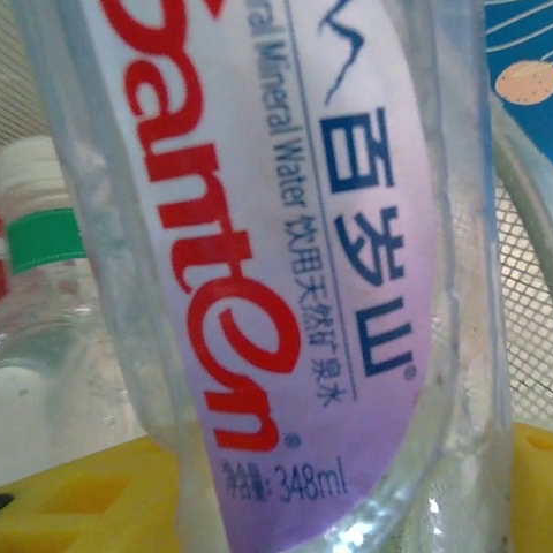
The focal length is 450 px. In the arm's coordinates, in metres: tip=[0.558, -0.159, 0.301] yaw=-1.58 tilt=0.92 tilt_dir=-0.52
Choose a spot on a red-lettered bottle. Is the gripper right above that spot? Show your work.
Red-lettered bottle: at (287, 265)
Where the gripper would land: (352, 444)
Error right in the picture ≈ -0.032 m
Error up in the picture ≈ 0.023 m
Picture right, in the arm's axes = (cos(yaw), sin(yaw)) = (cos(-1.58), sin(-1.58)) = (-0.009, -1.000)
Picture up, in the arm's axes = (-sin(yaw), cos(yaw)) = (1.000, -0.009)
Move = error right × picture right + error up × picture up = -0.032 × (-0.009, -1.000) + 0.023 × (1.000, -0.009) = (0.023, 0.032) m
New position = tip + move = (0.558, -0.159) + (0.023, 0.032) = (0.581, -0.127) m
Length of the move = √(0.023² + 0.032²) = 0.039 m
Lined up (within 0.02 m)? 0.039 ≥ 0.02, so no
